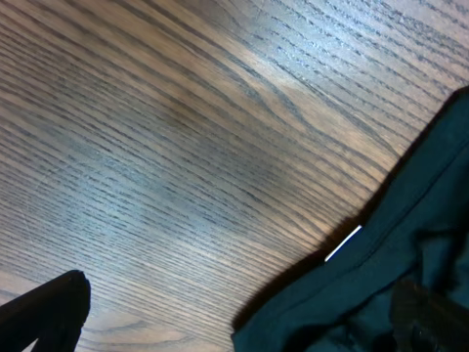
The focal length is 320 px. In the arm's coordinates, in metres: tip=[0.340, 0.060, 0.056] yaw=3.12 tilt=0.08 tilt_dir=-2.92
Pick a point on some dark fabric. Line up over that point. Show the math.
Dark fabric: at (456, 234)
Where the gripper would land: (230, 189)
Gap right in the image ≈ 0.117 m
Gap up in the image ≈ -0.024 m
Image right, in the arm's axes = (cos(yaw), sin(yaw)) = (cos(3.12), sin(3.12)) = (-1.000, 0.022)
Image up, in the arm's axes = (-sin(yaw), cos(yaw)) = (-0.022, -1.000)
Move = gap right × image right + gap up × image up = 0.117 × (-1.000, 0.022) + (-0.024) × (-0.022, -1.000) = (-0.116, 0.027) m
Target = tip + move = (0.340, 0.060) + (-0.116, 0.027) = (0.224, 0.087) m
Distance to move = √((-0.116)² + 0.027²) = 0.119 m
Lined up before the move (within 0.02 m)? 0.119 ≥ 0.02, so no
